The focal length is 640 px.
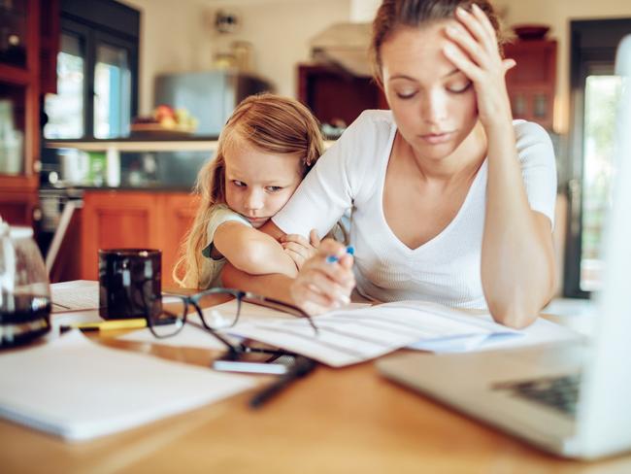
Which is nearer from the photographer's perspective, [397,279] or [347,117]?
[397,279]

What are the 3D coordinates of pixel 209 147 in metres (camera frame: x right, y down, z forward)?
(-0.55, -0.46, 3.34)

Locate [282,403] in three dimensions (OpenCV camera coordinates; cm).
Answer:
(-3, 14, 54)

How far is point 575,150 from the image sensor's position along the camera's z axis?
5.63 meters

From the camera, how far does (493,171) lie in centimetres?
96

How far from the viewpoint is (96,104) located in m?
5.70

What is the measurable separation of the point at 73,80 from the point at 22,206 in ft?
5.96

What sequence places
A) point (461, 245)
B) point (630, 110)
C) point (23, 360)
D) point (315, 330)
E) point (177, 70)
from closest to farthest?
1. point (630, 110)
2. point (23, 360)
3. point (315, 330)
4. point (461, 245)
5. point (177, 70)

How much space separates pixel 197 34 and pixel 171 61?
1.66 feet

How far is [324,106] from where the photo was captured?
22.0 ft

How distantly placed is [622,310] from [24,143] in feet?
13.9

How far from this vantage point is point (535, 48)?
5301 mm

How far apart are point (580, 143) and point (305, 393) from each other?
5639 millimetres

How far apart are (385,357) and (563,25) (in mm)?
5722

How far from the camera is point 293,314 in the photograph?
94cm

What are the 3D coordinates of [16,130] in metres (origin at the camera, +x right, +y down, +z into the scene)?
(-1.88, -0.67, 4.05)

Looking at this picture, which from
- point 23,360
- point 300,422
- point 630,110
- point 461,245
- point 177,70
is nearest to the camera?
point 630,110

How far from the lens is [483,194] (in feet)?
3.80

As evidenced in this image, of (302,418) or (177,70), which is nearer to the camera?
(302,418)

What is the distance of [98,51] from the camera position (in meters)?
5.63

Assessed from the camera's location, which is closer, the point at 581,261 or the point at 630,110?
the point at 630,110

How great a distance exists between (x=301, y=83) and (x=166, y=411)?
6.16 metres

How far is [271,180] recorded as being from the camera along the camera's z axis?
1.30 m
